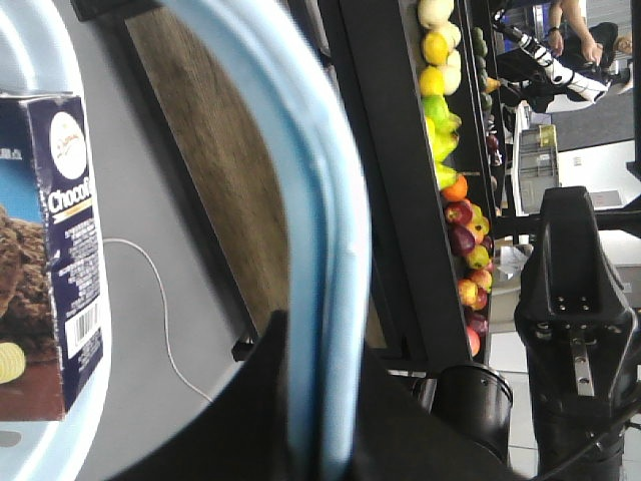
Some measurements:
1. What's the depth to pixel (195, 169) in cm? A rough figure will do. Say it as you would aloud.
one hundred twenty-nine centimetres
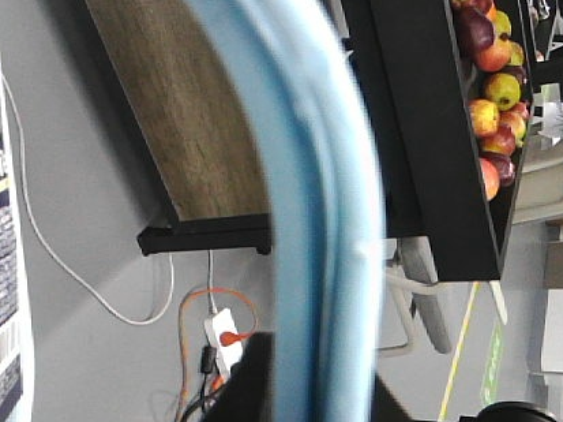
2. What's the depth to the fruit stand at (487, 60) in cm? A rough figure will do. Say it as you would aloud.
one hundred twenty-six centimetres
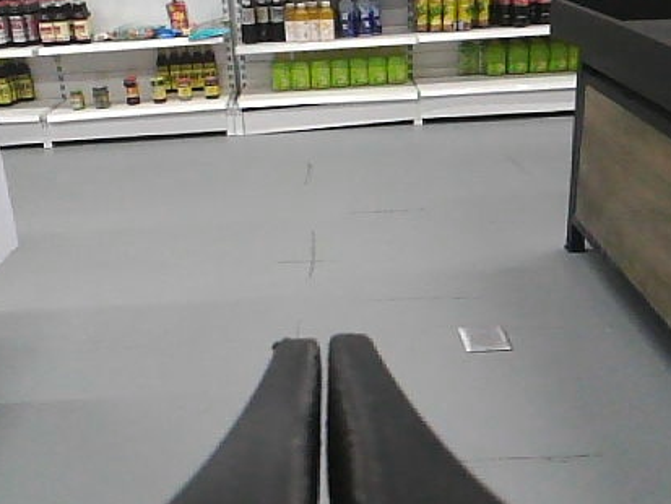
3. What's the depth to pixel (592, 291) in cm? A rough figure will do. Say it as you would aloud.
two hundred twenty-five centimetres
